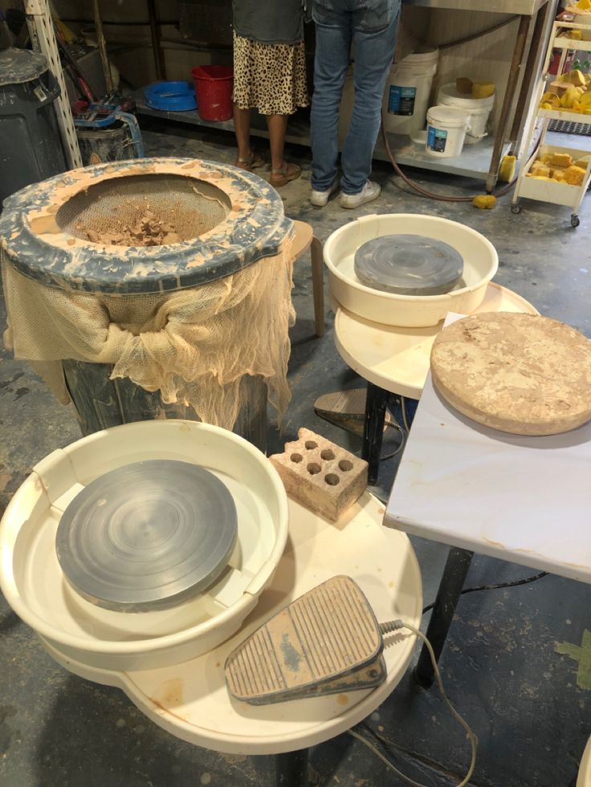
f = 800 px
Question: The brick with holes or the white plastic bucket @ (409,91), farther from camera?
Answer: The farther one is the white plastic bucket.

Question: The orange hose or the electrical cord on floor @ (496,587), farther from camera?
Answer: The farther one is the orange hose.

Question: Do you know how wide the spinning metal disc @ (147,535) is?
Answer: About 0.30 meters.

